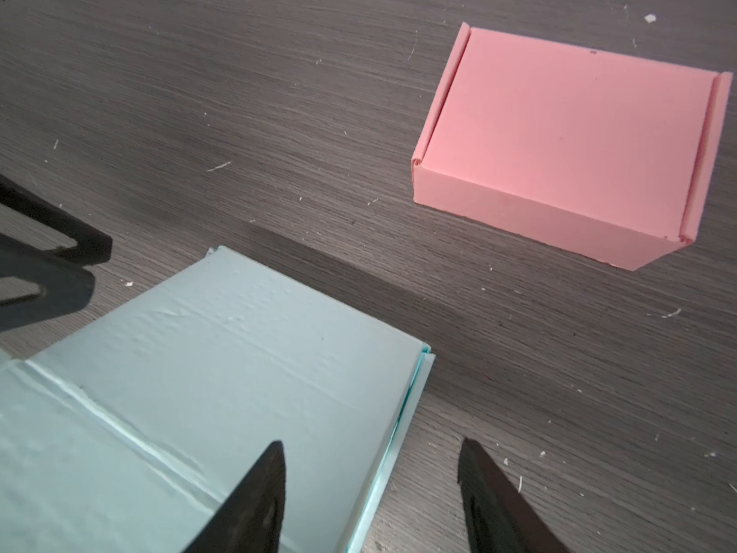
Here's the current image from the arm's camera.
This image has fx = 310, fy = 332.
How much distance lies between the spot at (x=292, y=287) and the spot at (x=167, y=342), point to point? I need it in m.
0.065 m.
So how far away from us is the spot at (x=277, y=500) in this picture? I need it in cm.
7.3 cm.
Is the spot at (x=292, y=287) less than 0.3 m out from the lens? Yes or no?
Yes.
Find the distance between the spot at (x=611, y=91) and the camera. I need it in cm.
17.8 cm.
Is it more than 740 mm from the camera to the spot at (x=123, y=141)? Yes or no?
No.
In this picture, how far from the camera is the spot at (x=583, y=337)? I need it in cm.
18.8 cm.
